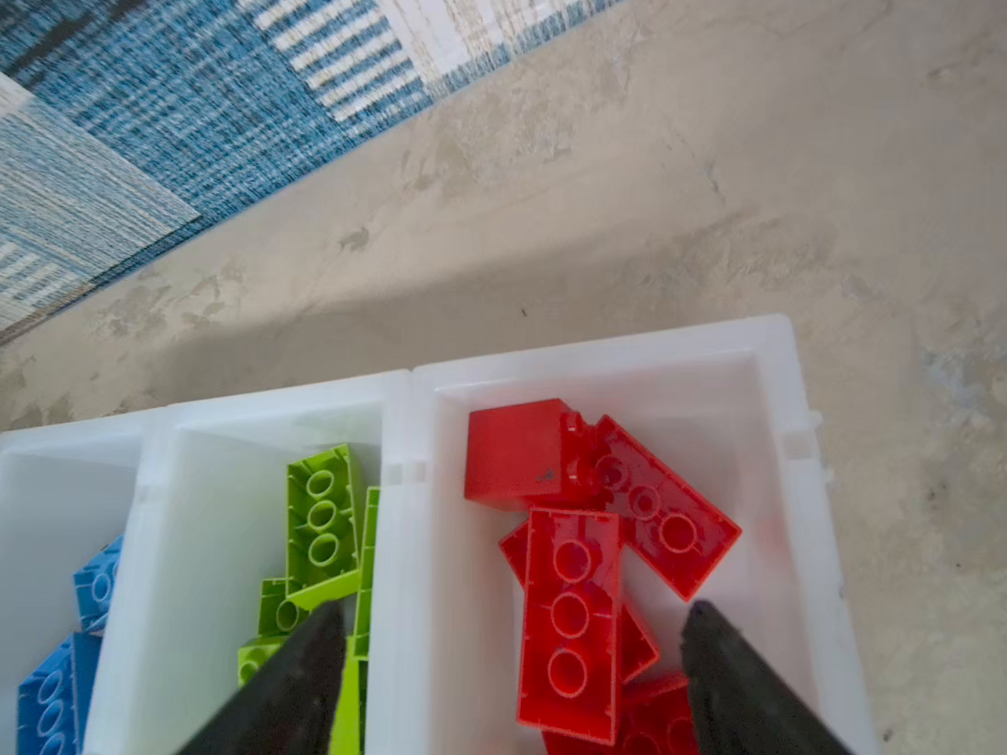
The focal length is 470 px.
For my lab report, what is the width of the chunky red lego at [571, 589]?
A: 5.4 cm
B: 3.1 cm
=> B
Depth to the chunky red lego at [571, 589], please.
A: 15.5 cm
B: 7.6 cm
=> A
